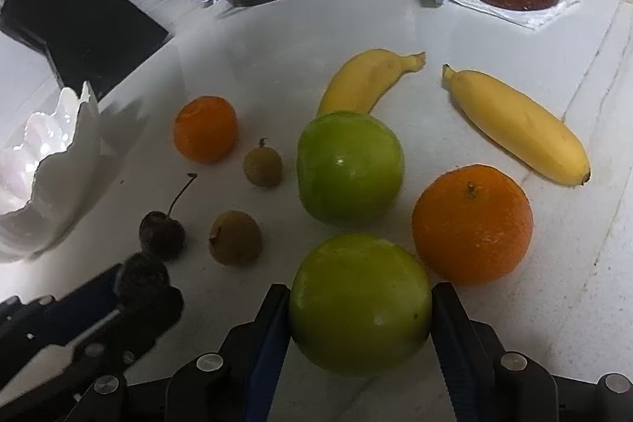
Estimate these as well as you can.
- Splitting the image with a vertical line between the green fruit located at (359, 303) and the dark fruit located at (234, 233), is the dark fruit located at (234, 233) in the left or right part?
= left
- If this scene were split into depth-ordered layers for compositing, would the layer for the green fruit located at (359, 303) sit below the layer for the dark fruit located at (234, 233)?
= no
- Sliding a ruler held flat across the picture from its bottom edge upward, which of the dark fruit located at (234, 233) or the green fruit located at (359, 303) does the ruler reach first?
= the green fruit
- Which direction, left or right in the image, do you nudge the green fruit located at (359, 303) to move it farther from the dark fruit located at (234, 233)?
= right
